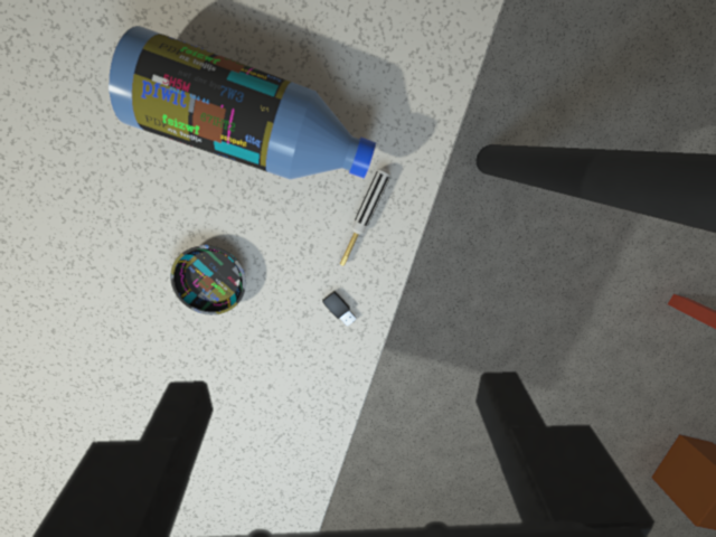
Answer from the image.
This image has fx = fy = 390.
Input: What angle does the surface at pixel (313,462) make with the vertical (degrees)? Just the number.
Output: 90
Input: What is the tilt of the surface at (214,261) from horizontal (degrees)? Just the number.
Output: 0
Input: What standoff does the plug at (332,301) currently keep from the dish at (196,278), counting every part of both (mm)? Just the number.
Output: 73
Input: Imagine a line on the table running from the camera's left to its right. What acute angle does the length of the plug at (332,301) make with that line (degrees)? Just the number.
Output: 51
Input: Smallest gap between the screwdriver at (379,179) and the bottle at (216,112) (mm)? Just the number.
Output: 16
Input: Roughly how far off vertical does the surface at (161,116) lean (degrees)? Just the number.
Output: 58
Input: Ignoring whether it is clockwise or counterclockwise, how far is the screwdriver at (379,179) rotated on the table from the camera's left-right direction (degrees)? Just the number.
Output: 66
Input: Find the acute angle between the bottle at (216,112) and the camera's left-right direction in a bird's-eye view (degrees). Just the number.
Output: 19
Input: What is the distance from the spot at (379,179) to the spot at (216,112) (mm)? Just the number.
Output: 141
